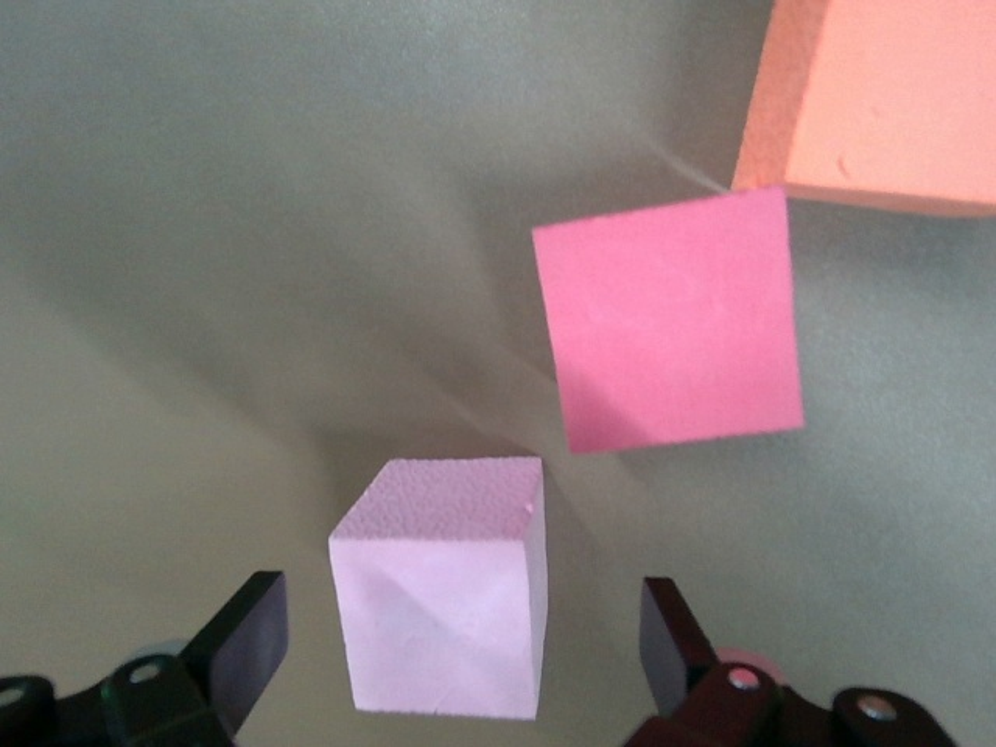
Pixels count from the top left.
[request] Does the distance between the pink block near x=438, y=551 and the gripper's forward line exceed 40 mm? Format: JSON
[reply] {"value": false}
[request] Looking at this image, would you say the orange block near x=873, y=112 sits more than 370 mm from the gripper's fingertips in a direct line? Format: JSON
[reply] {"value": false}
